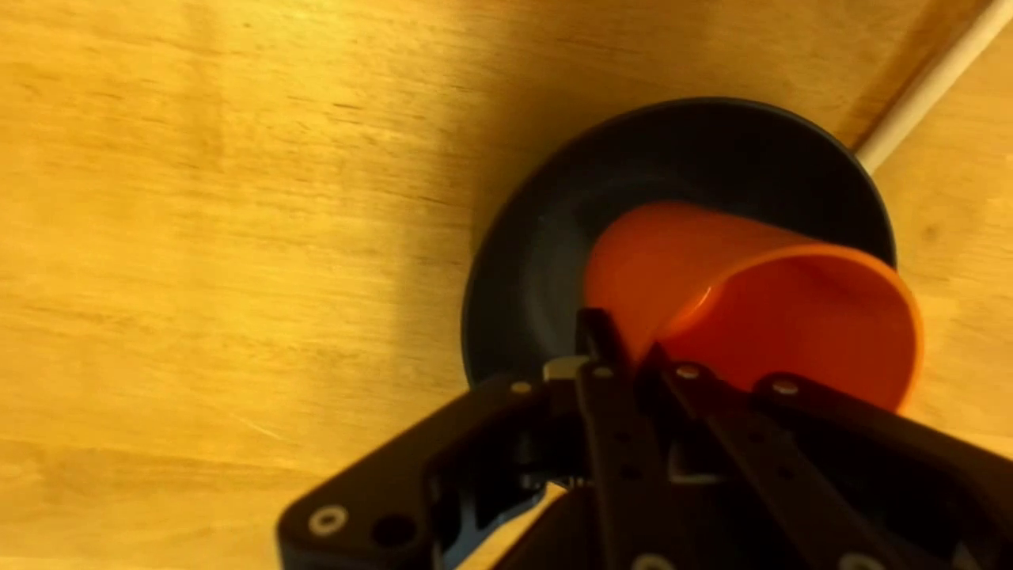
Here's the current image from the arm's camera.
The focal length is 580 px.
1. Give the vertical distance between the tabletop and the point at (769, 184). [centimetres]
around 3.6 centimeters
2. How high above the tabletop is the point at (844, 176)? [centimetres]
around 6.0 centimeters
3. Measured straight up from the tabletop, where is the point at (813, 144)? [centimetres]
around 5.9 centimeters
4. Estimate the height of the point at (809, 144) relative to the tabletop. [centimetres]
around 5.8 centimeters
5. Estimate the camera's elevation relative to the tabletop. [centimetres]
around 26.5 centimeters
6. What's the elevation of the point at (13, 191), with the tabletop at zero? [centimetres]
around 0.0 centimeters
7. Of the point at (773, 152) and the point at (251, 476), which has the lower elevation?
the point at (251, 476)
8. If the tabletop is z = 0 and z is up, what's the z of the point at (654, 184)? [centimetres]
around 2.0 centimeters
